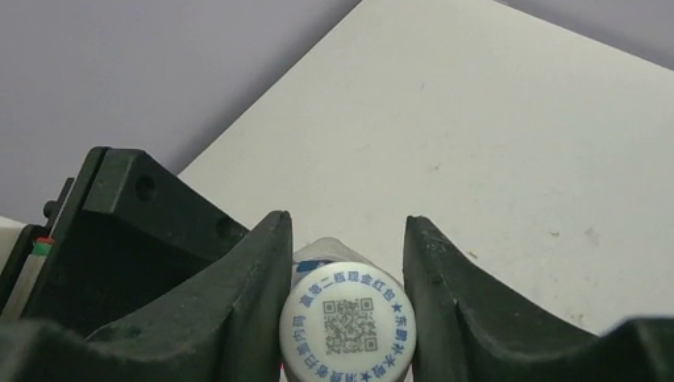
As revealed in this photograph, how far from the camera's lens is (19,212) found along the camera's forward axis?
2.179 feet

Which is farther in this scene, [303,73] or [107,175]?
[303,73]

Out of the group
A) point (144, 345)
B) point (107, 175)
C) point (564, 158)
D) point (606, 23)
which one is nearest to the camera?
point (144, 345)

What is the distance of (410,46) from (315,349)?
2.474 ft

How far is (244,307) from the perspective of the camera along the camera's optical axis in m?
0.09

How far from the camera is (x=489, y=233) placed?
0.65 m

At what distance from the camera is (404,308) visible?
11.7 centimetres

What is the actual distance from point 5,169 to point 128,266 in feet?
1.75

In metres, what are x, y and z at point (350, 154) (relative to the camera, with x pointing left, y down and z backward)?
(-0.019, -0.048, -0.746)

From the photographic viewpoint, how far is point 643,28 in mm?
685

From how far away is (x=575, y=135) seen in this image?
0.68m

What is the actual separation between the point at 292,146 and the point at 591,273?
1.315ft

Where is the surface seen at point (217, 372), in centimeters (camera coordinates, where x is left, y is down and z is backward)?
(1.5, 2.3, -7.4)

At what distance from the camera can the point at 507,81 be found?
74.6 cm

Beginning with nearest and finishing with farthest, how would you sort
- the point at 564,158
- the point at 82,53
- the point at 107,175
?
the point at 107,175 < the point at 82,53 < the point at 564,158

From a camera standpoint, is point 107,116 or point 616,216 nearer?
point 616,216

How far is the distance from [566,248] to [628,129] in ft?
0.58

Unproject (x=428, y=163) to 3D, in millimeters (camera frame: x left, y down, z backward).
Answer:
(-115, -34, -712)

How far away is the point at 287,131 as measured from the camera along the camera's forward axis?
0.79 meters

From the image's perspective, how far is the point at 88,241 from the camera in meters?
0.17

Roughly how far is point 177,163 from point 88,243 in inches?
25.68

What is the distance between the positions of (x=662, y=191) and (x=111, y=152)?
2.038 ft

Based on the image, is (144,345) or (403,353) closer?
(144,345)
